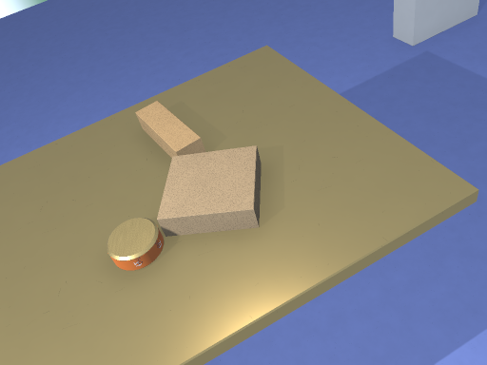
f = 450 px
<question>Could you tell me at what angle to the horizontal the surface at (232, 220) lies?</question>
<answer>90°</answer>
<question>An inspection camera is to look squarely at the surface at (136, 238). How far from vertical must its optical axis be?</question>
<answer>0°</answer>
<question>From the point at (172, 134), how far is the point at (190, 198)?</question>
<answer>18.5 cm</answer>
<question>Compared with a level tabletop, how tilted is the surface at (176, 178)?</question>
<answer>0°</answer>
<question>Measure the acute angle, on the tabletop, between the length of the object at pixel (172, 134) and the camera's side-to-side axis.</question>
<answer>55°</answer>
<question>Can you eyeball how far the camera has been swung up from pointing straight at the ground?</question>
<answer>47°</answer>
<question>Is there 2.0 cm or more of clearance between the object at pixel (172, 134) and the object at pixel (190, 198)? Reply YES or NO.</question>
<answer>NO</answer>
